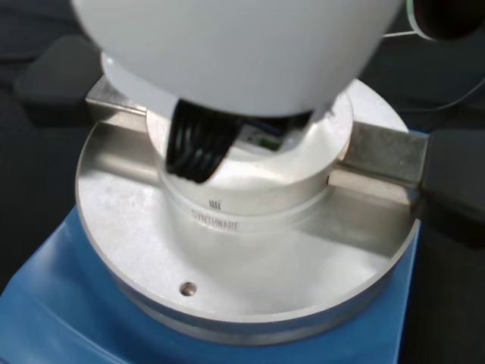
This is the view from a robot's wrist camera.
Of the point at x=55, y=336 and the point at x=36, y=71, the point at x=36, y=71 is higher.
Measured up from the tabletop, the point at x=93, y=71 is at 11.7 cm.
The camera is 23.9 cm above the tabletop.
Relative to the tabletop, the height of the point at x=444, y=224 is 10.5 cm.
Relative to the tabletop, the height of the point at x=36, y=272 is 6.1 cm.
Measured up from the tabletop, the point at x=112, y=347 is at 6.1 cm.
